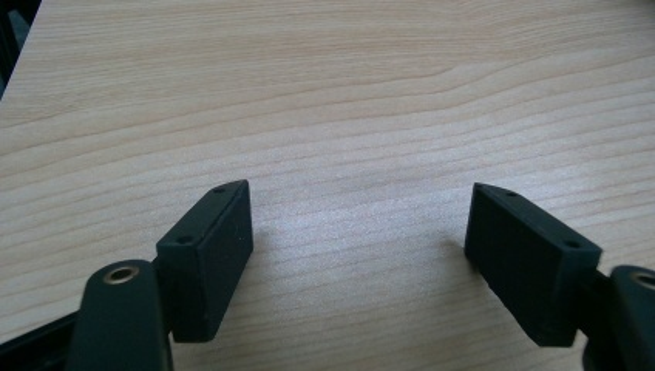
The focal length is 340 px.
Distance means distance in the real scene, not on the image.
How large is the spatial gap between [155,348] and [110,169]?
0.10m

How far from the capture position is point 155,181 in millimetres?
121

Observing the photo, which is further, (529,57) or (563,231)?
(529,57)

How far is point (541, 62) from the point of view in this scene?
0.498 ft

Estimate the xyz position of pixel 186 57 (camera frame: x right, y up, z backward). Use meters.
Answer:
(-0.064, 0.058, -0.151)

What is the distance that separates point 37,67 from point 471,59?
7.67 inches

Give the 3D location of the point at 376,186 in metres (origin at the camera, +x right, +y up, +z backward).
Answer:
(0.017, 0.000, -0.121)

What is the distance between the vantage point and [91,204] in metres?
0.12

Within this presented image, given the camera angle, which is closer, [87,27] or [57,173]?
[57,173]

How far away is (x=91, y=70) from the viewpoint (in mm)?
147

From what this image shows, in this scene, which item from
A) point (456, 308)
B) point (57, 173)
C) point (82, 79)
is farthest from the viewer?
point (82, 79)

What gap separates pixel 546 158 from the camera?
12.7cm

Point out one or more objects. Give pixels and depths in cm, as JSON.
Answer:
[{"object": "table", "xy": [346, 93], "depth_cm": 14.2}]

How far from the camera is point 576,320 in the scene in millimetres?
63

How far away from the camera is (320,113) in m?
0.14

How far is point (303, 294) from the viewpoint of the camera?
0.336 ft

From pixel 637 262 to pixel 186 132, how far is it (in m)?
0.17

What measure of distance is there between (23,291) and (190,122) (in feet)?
0.25
